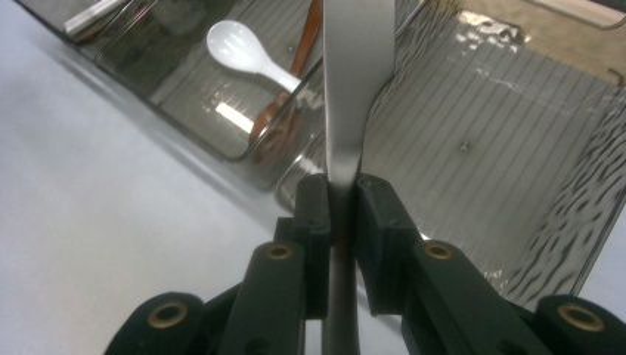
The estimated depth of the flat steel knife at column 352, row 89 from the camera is 0.083 m.
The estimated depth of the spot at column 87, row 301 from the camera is 0.259 m.
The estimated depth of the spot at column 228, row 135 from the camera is 0.289 m.
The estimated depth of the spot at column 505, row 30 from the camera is 0.285 m.
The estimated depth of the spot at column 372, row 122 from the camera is 0.274 m.
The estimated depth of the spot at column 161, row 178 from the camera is 0.287 m.
